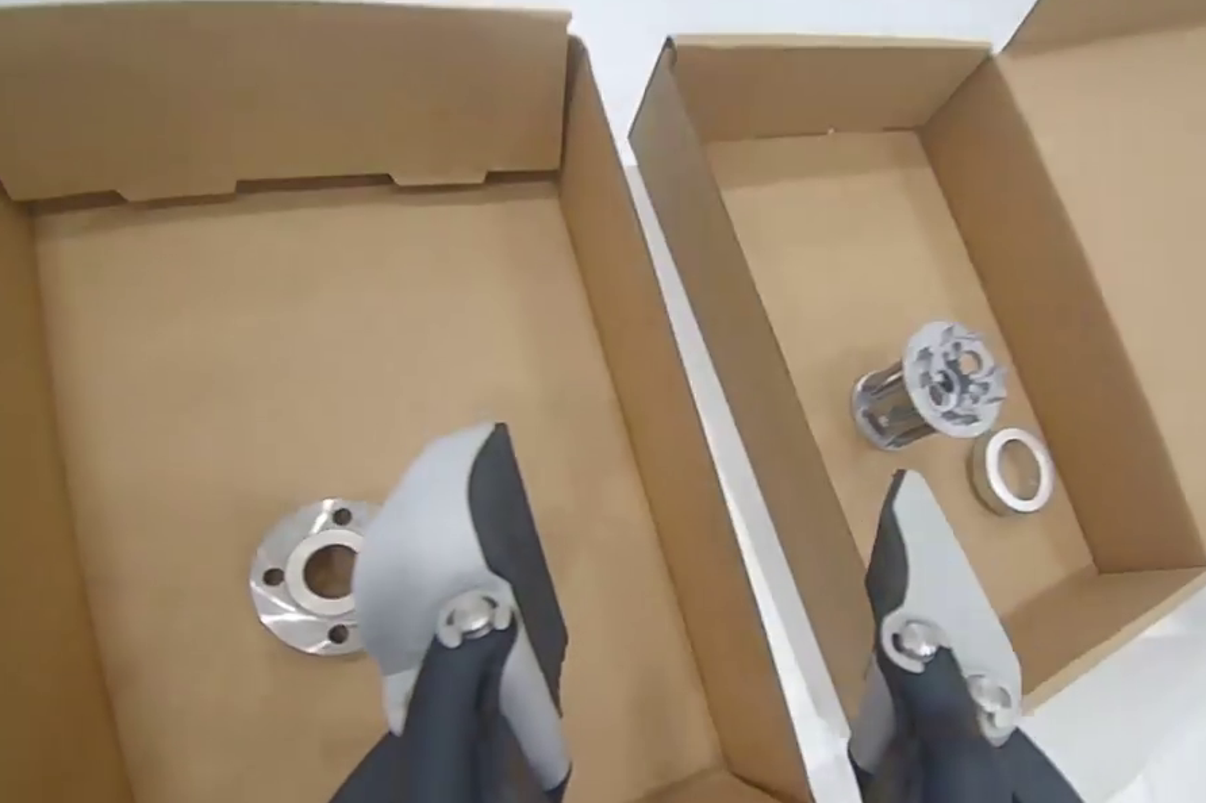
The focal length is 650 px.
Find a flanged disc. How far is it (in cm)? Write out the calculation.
Position in the image: (310, 587)
Endpoints: (303, 654), (313, 504)
Apparent size = √((313 − 303)² + (654 − 504)²) = 150 px
True size ≈ 5.4 cm
Distance from the camera = focal length × true size / apparent size = 650 × 5.4 / 150 = 23.4 cm
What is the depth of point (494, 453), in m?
0.115
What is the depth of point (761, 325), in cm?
26.9
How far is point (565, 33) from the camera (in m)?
0.254
